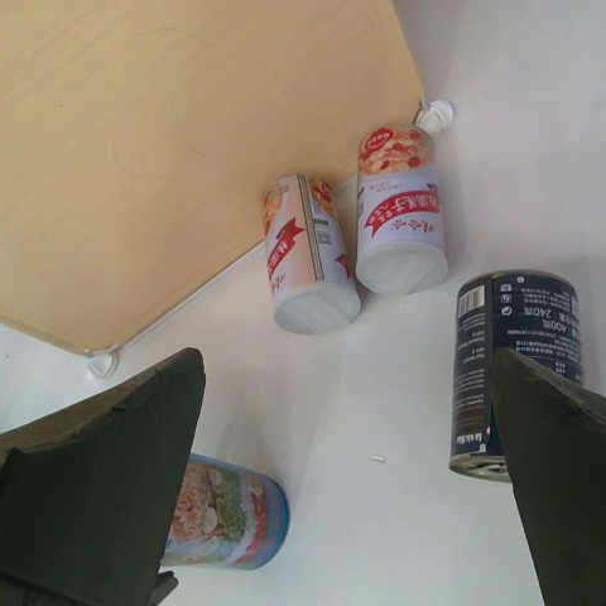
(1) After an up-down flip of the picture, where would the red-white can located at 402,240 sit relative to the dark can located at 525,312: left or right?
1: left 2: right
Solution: 1
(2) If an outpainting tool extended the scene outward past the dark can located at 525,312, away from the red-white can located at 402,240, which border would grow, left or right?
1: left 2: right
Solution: 2
